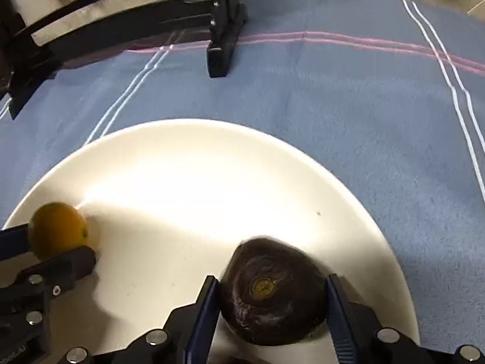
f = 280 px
To put the plate at (x=168, y=196) at the image centre by sliding the object itself, should it move right or left? right
Hit the plate at (x=168, y=196) sideways toward the nearest side edge of the frame. Which way is that, left or right? left
